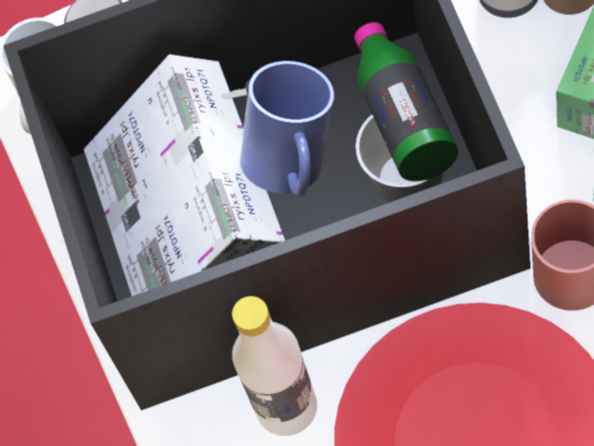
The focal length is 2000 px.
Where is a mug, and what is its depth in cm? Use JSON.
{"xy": [282, 141], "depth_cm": 180.2}
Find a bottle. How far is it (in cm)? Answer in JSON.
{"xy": [272, 371], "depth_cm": 175.5}
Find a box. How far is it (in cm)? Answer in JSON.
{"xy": [178, 177], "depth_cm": 187.8}
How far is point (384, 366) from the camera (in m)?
1.892
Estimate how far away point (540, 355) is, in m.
1.880
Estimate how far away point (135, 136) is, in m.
1.935
